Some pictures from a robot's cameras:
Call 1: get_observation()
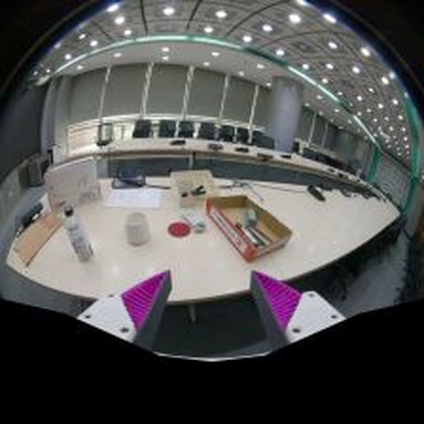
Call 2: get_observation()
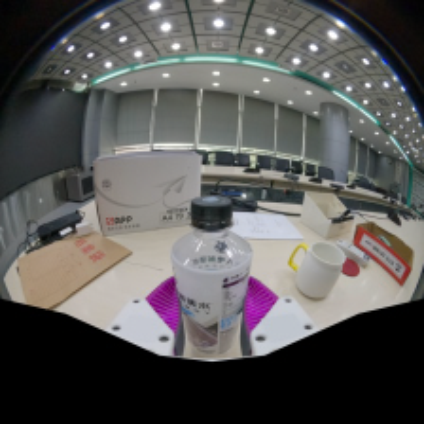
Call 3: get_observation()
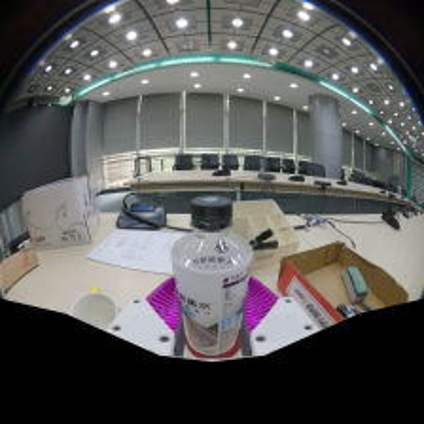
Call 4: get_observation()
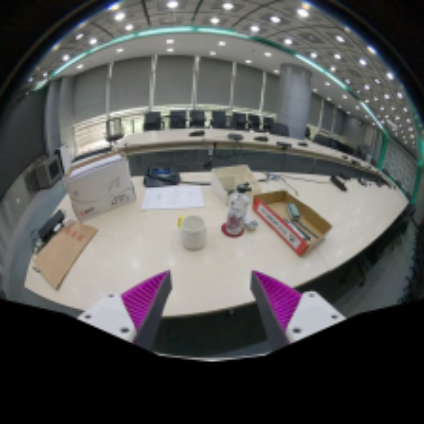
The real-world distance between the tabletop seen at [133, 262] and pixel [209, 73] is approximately 5.88 meters.
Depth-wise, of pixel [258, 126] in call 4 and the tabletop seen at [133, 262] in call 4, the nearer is the tabletop seen at [133, 262] in call 4.
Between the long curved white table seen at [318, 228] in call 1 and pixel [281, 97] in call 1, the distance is 4.48 meters.
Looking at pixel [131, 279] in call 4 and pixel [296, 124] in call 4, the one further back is pixel [296, 124] in call 4.
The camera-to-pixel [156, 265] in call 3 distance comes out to 0.37 meters.
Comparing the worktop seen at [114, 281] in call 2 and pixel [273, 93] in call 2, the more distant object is pixel [273, 93] in call 2.
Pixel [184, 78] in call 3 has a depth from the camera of 3.06 meters.
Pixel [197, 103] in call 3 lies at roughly 4.36 meters from the camera.
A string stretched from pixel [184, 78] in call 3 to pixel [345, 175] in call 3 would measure 7.71 meters.
